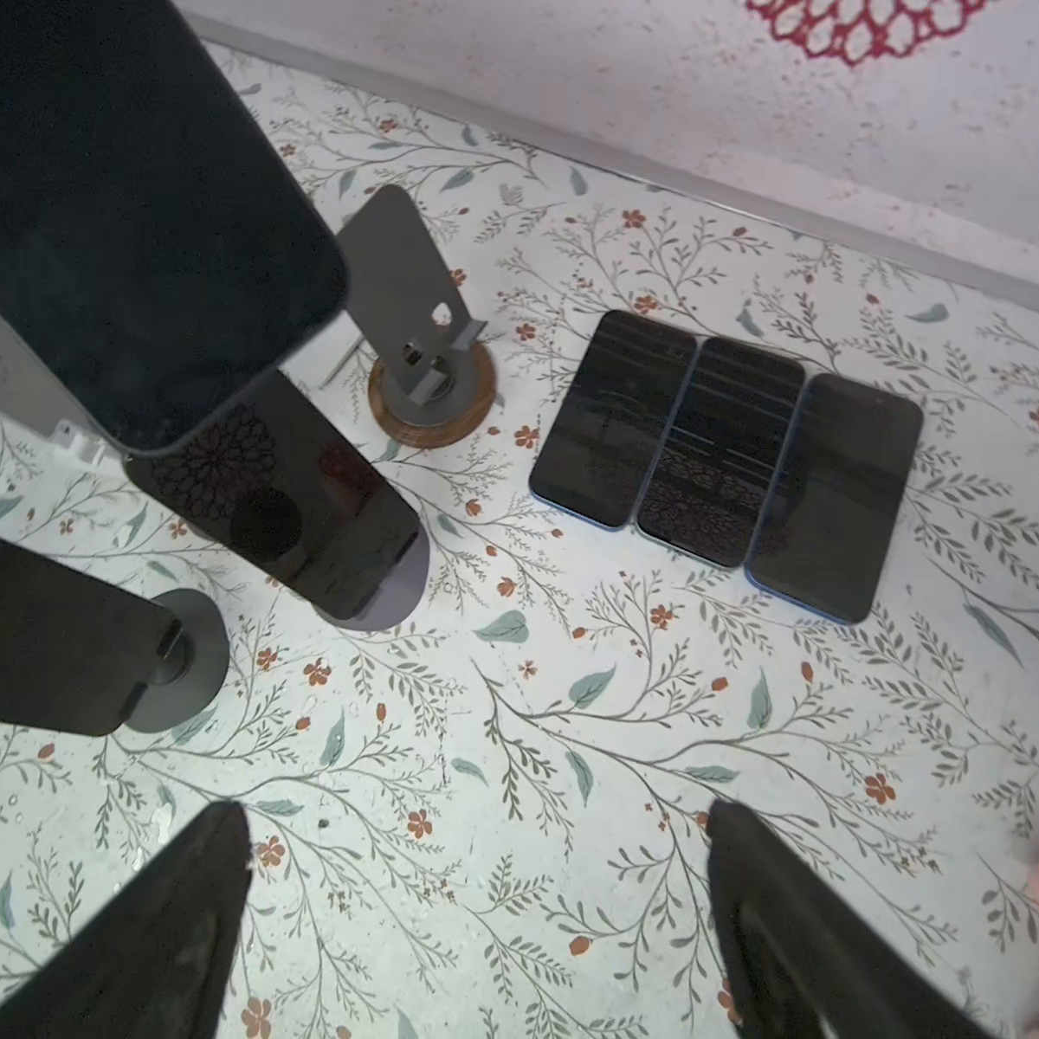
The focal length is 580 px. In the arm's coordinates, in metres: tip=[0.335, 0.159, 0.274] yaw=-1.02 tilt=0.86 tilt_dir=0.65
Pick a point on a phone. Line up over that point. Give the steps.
Phone: at (602, 442)
Where the gripper would land: (527, 779)
Gap right in the image ≈ 0.057 m
Gap up in the image ≈ 0.193 m
Image right, in the arm's axes = (cos(yaw), sin(yaw)) = (cos(-1.02), sin(-1.02)) = (0.523, -0.852)
Image up, in the arm's axes = (-sin(yaw), cos(yaw)) = (0.852, 0.523)
Move = gap right × image right + gap up × image up = 0.057 × (0.523, -0.852) + 0.193 × (0.852, 0.523) = (0.194, 0.052) m
Goal = tip + move = (0.335, 0.159) + (0.194, 0.052) = (0.529, 0.211) m
Length of the move = √(0.194² + 0.052²) = 0.201 m
Lined up already (within 0.02 m)? 0.201 ≥ 0.02, so no
